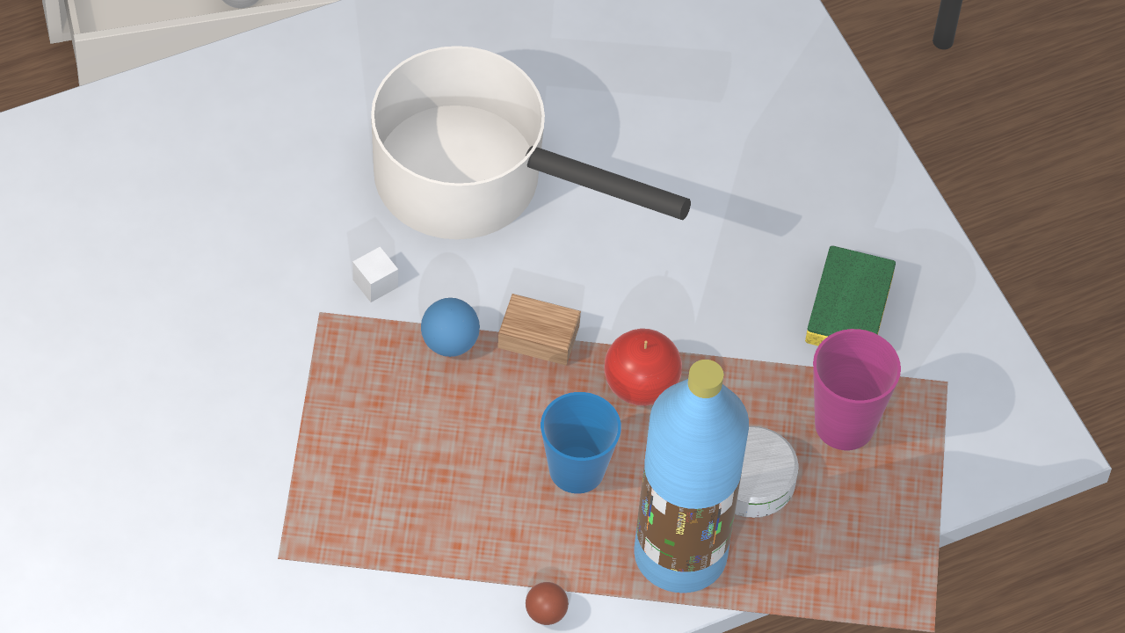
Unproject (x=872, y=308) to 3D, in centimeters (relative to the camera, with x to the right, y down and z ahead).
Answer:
(30.1, -0.8, 354.0)

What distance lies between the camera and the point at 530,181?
3.585m

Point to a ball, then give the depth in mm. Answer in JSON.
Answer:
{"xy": [547, 603], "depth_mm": 3333}

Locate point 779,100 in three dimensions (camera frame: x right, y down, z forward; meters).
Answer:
(0.221, -0.220, 3.708)

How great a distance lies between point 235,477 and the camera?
3.435 metres

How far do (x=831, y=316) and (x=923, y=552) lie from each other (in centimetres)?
25.9

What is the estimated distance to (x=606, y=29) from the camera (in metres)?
3.748

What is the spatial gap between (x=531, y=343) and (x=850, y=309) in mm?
314

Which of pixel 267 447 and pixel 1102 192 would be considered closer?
pixel 267 447

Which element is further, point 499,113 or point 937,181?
point 937,181

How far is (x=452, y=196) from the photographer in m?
3.532

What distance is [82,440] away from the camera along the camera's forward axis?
11.321 feet

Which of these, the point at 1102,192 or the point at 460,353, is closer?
the point at 460,353

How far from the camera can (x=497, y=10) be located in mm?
3756

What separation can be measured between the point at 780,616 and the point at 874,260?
36.25 inches

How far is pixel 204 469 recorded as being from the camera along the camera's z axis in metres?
3.439

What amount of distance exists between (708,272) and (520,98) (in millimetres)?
258

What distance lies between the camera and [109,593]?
11.027 ft

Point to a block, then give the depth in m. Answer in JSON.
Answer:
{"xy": [539, 329], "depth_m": 3.506}
